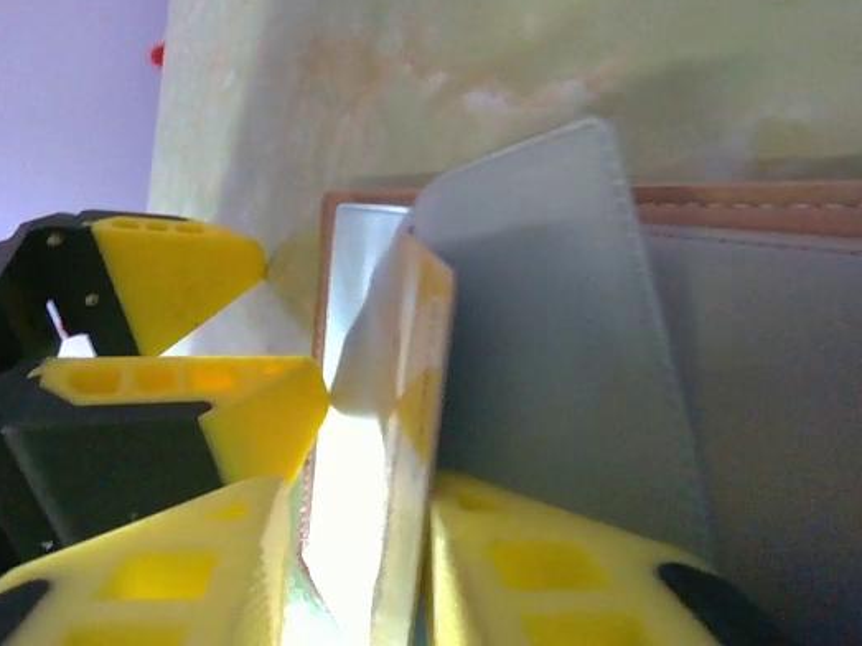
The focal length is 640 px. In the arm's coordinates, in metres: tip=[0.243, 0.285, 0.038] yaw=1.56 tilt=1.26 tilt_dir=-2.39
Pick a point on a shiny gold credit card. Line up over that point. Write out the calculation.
Shiny gold credit card: pixel (416, 350)
Where the gripper would land: (380, 501)
Error right in the picture ≈ 0.008 m
Error up in the picture ≈ 0.021 m
Picture right, in the arm's axes = (cos(yaw), sin(yaw)) = (cos(1.56), sin(1.56)) = (0.011, 1.000)
Picture up, in the arm's axes = (-sin(yaw), cos(yaw)) = (-1.000, 0.011)
Move = error right × picture right + error up × picture up = 0.008 × (0.011, 1.000) + 0.021 × (-1.000, 0.011) = (-0.021, 0.008) m
Goal = tip + move = (0.243, 0.285) + (-0.021, 0.008) = (0.222, 0.293) m
Distance to move = √((-0.021)² + 0.008²) = 0.022 m
Lined up before the move (within 0.02 m)? 0.022 ≥ 0.02, so no
